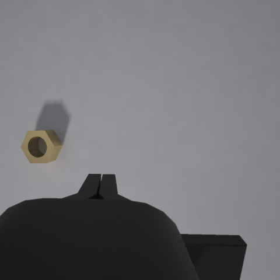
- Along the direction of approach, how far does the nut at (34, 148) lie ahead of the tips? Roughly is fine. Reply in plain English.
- 0.13 metres forward.
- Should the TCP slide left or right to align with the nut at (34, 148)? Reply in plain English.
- Going by the photo, left.
